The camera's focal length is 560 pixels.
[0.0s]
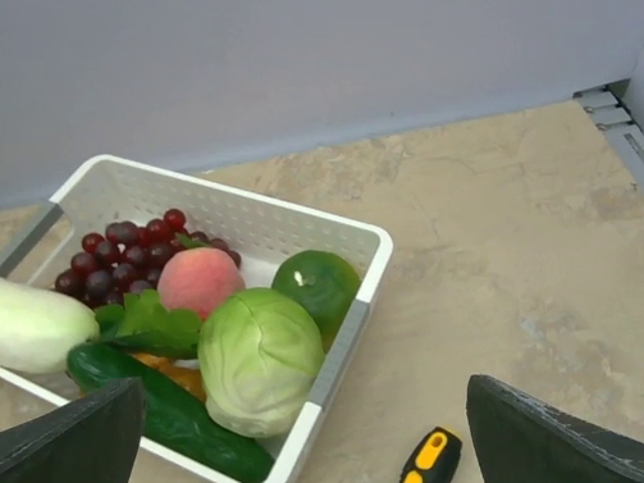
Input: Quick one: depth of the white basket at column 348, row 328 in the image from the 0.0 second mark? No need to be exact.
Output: 0.37 m
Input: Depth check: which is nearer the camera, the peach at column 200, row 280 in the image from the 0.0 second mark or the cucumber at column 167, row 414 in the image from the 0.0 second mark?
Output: the cucumber
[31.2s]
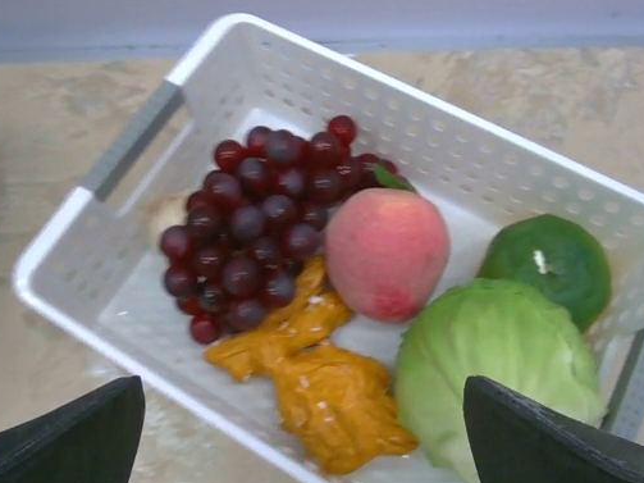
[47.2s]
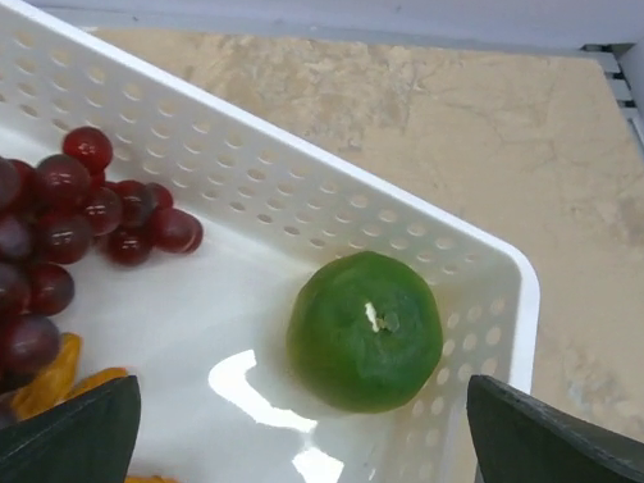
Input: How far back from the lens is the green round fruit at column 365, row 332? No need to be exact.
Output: 0.24 m
